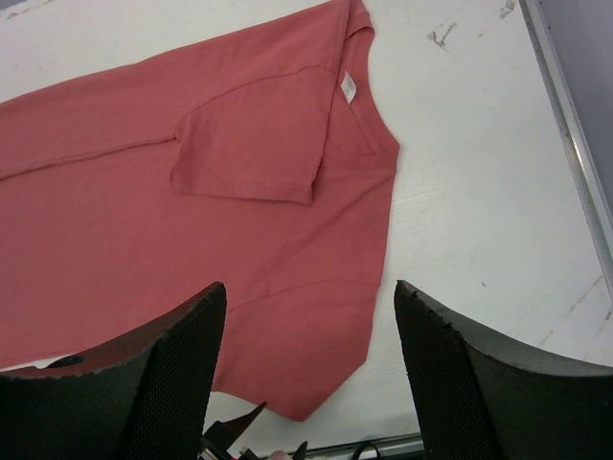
Query: In the camera's view, which direction should the gripper travel to reach the small white neck label at (x=349, y=87), right or left? Format: JSON
Result: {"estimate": "right"}
Query: If the shirt at (x=144, y=220) were slid straight up to the top edge of the photo, would it still be in the right half? Format: JSON
Result: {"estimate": "no"}
Query: To slide the shirt at (x=144, y=220) to the nearest side edge of the photo, which way should it move, left or right? Format: JSON
Result: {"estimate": "left"}
